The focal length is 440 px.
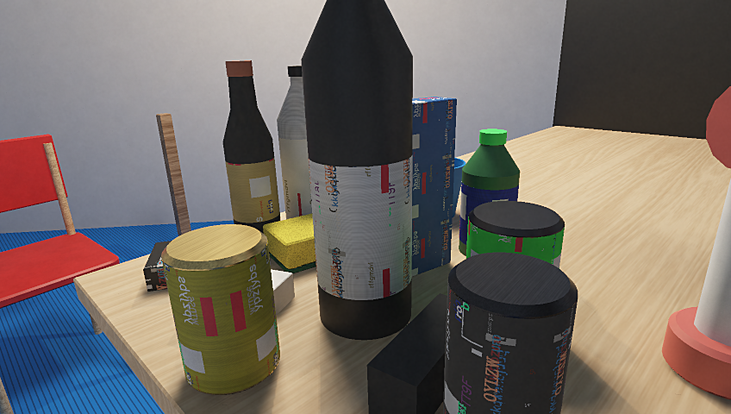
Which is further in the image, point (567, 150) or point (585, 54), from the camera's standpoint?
point (585, 54)

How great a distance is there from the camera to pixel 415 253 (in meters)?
0.481

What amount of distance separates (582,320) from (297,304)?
26.9 centimetres

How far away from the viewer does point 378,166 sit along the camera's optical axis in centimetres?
33.5

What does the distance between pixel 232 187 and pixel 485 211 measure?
31.9cm

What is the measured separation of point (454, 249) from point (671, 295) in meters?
0.226

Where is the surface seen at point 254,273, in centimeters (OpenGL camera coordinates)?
(-7.8, -4.7, -30.9)

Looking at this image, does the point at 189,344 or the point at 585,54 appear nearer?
the point at 189,344

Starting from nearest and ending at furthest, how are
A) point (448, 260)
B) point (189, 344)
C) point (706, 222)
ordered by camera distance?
point (189, 344)
point (448, 260)
point (706, 222)

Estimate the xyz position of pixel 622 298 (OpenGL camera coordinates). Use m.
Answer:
(0.254, -0.090, -0.435)

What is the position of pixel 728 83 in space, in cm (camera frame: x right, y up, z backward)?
(87.8, 29.9, -106.6)

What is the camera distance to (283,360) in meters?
0.363

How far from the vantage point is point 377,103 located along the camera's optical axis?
320 mm

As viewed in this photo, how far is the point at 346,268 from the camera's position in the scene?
364 mm

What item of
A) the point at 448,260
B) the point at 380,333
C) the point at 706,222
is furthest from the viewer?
the point at 706,222

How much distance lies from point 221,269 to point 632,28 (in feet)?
4.280

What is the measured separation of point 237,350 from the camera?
1.029 ft

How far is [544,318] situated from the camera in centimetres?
20.7

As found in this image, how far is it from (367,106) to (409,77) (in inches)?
1.73

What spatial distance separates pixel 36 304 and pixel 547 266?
257.1 centimetres

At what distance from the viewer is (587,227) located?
0.607 metres

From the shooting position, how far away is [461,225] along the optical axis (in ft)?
1.746
